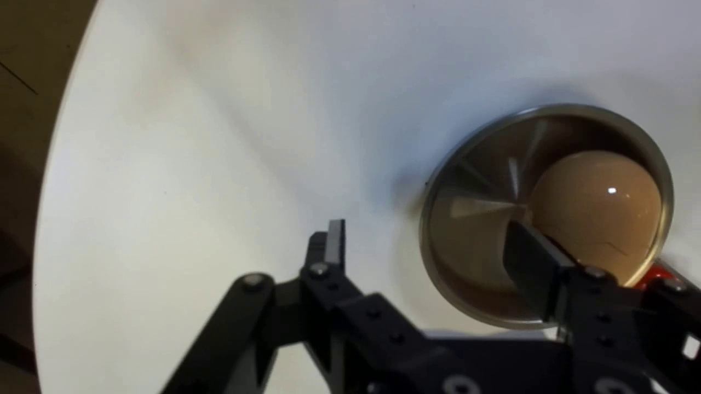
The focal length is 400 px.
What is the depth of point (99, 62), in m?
0.17
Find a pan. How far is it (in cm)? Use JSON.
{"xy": [471, 241], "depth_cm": 18.1}
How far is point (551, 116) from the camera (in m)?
0.16
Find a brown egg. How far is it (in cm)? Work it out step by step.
Location: (593, 210)
Edges: (540, 177), (656, 237)
Span in pixels = sqrt((656 - 540)^2 + (237 - 177)^2) = 131 px
Physical span: about 5.1 cm
Distance from the camera = focal length * physical span / span in pixels = 400 * 5.1 / 131 = 15.6 cm
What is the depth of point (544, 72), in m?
0.17
